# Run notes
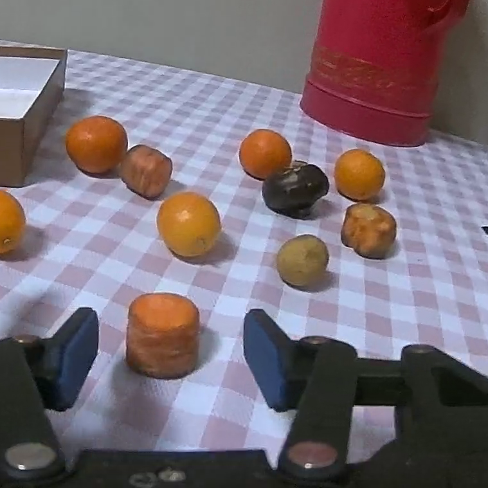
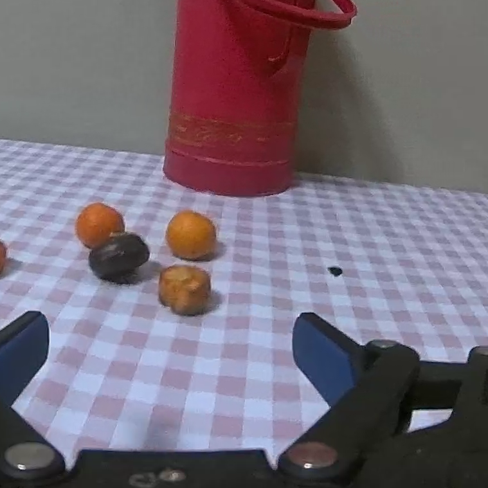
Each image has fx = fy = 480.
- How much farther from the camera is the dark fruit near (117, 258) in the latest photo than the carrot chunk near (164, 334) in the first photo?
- 0.150 meters.
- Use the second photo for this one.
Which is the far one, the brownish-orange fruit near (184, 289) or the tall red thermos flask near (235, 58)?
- The tall red thermos flask.
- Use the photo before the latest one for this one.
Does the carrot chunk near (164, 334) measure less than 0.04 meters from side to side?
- Yes.
